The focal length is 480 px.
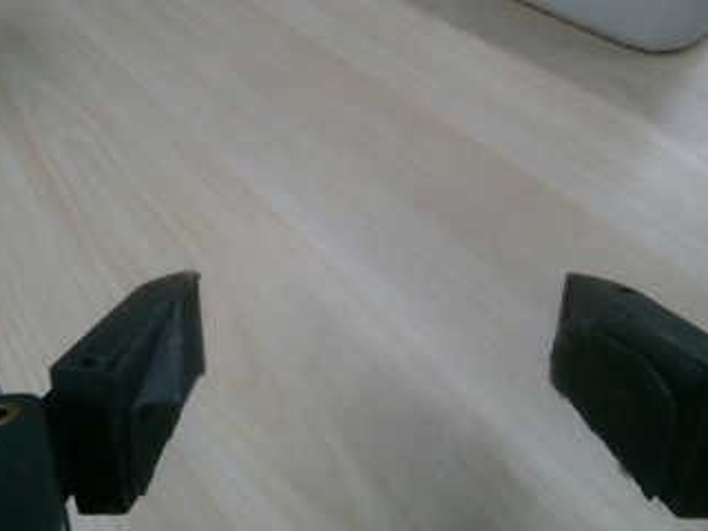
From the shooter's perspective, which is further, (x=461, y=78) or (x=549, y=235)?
(x=461, y=78)

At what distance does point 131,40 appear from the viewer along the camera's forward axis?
0.255 metres

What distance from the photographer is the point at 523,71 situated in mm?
218

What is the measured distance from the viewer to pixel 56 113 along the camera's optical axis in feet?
0.740

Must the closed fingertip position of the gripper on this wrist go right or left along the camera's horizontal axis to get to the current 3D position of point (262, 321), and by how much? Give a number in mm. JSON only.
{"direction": "left", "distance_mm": 35}

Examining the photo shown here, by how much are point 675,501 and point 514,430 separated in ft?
0.219

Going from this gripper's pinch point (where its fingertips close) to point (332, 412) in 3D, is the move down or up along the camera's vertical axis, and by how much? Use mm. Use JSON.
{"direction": "down", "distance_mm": 37}

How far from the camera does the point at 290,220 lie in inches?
7.14

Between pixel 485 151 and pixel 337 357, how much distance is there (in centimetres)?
10.3

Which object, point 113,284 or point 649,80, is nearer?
point 113,284

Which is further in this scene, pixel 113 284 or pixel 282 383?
pixel 113 284

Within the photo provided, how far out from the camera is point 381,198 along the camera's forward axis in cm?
18.4

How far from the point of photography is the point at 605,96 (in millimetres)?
207

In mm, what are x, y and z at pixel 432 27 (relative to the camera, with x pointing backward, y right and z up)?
(-241, 39, 119)

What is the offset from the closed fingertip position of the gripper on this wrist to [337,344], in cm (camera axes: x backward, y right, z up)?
(-4.1, -0.9, -1.9)

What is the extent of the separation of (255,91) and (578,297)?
18.2 centimetres

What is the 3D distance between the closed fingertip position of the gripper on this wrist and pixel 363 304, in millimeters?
48

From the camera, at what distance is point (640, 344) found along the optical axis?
77 millimetres

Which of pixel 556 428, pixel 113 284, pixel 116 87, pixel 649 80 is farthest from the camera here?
pixel 116 87

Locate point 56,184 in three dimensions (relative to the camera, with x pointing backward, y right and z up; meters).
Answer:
(-0.200, -0.128, 0.035)

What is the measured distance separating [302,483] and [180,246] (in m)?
0.096

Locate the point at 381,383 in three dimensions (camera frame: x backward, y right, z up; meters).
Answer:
(-0.146, 0.008, -0.036)

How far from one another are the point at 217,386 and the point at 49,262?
88 millimetres

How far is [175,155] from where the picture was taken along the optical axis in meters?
0.204

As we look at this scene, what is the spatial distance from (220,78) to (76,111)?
0.071 metres

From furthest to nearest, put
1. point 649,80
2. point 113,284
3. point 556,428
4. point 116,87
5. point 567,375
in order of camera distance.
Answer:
point 116,87 → point 649,80 → point 113,284 → point 556,428 → point 567,375

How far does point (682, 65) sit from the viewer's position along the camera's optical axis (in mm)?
213
